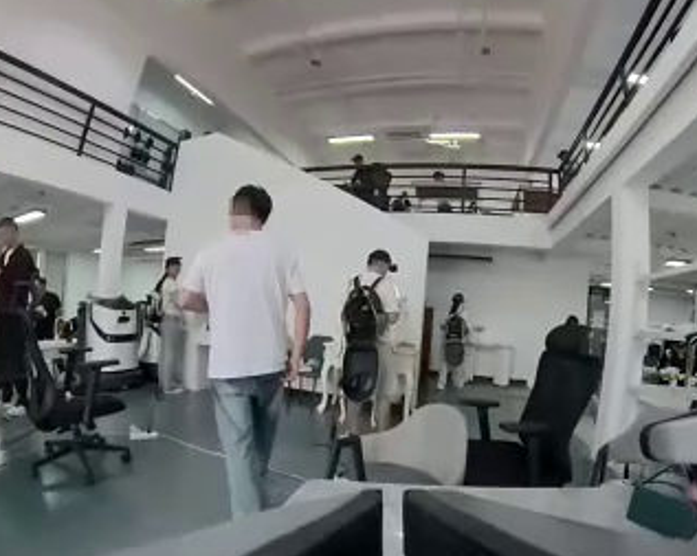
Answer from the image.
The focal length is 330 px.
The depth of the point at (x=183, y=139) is 5.49 m.
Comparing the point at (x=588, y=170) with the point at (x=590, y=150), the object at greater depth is the point at (x=590, y=150).
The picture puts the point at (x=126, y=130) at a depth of 4.51 m.
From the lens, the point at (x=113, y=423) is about 2.53 m away.
